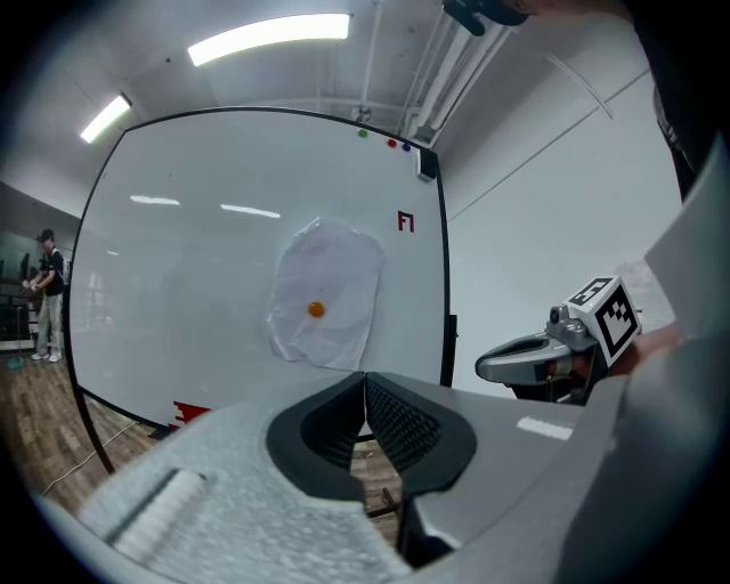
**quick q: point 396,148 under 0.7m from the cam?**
yes

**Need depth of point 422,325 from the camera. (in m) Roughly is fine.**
0.43

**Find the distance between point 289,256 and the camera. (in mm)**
316

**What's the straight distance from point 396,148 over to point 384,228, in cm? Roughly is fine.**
31

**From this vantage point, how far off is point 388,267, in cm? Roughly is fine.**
41

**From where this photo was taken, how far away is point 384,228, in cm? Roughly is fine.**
42

